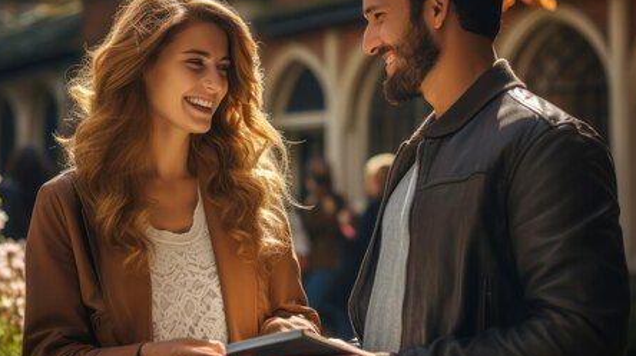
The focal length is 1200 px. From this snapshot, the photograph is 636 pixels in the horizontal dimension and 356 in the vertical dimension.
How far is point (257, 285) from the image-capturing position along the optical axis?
3.23m

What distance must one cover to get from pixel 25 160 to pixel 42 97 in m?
19.5

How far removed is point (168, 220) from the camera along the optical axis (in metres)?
3.23

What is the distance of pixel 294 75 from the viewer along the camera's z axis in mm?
18285

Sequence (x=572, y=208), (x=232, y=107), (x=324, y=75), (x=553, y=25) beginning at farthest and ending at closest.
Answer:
(x=324, y=75), (x=553, y=25), (x=232, y=107), (x=572, y=208)

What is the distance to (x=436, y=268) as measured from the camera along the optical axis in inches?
98.0

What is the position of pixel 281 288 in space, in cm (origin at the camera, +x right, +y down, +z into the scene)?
(-10, 30, 328)

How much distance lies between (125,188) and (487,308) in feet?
3.71

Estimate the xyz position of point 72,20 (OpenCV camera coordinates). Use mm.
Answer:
(-5586, -3584, 27199)

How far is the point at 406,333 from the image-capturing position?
2.57 meters

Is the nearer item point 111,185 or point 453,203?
point 453,203

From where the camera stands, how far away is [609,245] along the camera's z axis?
2280 millimetres

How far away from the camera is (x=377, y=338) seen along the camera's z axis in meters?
2.74

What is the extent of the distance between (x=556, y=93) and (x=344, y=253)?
4650 mm

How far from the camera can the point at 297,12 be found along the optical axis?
668 inches

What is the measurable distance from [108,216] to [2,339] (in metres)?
2.00

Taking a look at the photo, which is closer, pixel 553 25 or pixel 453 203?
pixel 453 203

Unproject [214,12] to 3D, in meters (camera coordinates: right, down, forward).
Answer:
(-0.28, -0.45, 3.25)

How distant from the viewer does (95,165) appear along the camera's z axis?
10.3 feet

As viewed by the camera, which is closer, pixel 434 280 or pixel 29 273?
pixel 434 280

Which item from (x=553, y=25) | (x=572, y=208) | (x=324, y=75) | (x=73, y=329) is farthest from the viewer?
(x=324, y=75)

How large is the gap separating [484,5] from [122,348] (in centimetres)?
117

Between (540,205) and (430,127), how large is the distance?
0.44 m
